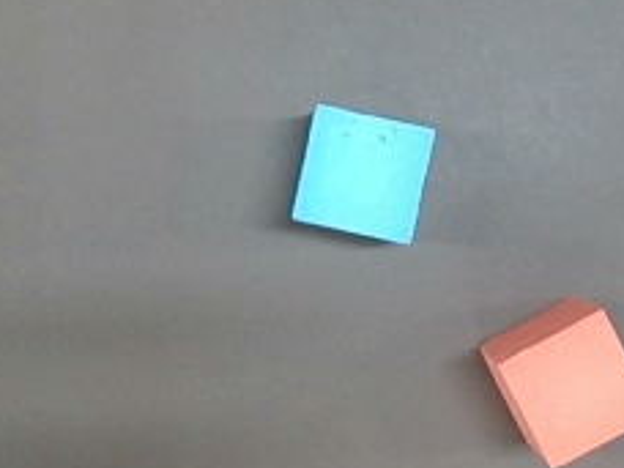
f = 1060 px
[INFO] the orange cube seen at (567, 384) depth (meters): 0.54
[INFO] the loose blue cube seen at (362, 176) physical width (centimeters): 6
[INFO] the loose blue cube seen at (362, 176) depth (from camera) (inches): 21
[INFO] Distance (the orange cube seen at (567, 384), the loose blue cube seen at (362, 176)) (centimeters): 15
